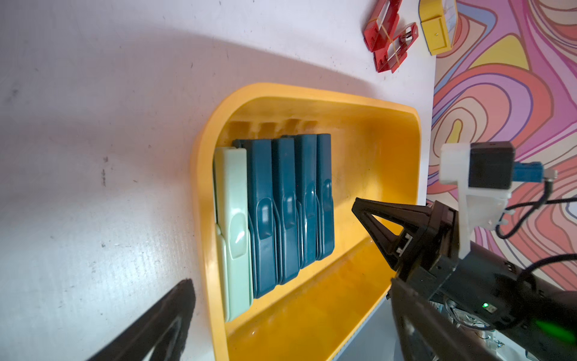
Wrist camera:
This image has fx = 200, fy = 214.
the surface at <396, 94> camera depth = 411 mm
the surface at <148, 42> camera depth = 140 mm
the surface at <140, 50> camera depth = 138 mm
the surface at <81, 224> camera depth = 127 mm
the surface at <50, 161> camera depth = 116 mm
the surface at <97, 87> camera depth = 126 mm
